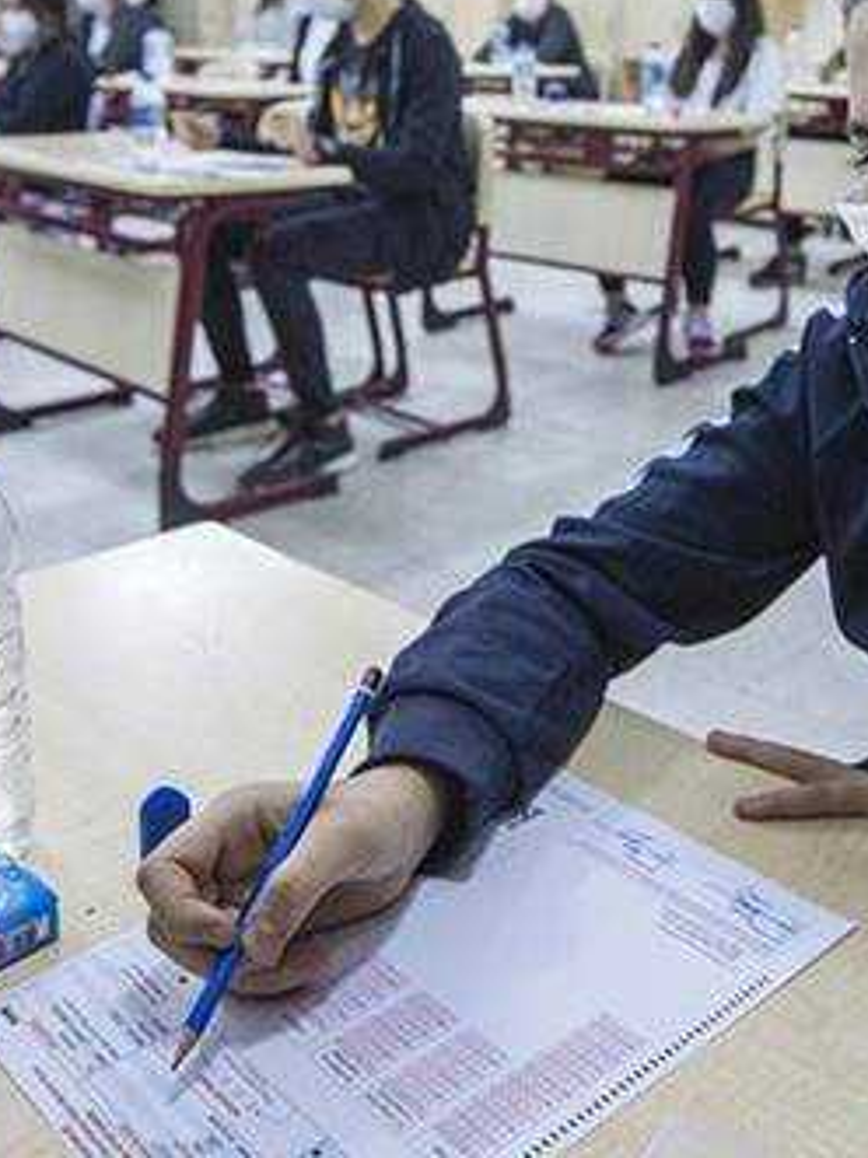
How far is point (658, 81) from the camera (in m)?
5.977
